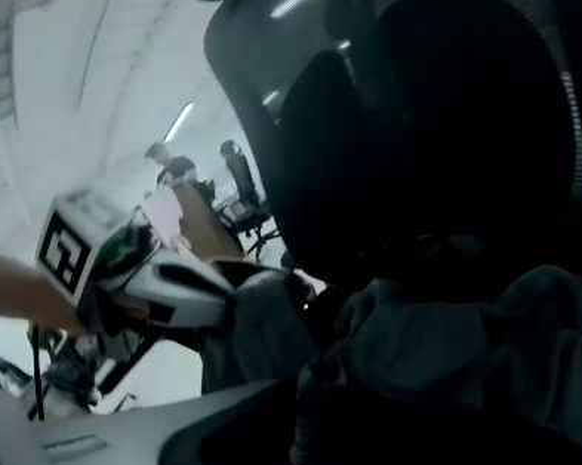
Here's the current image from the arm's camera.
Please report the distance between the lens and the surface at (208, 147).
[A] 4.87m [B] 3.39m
[A] 4.87m
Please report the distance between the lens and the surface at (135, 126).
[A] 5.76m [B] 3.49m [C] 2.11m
[B] 3.49m
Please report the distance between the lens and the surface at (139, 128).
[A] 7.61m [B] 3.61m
[B] 3.61m
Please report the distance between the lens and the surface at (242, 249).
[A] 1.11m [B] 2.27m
[B] 2.27m
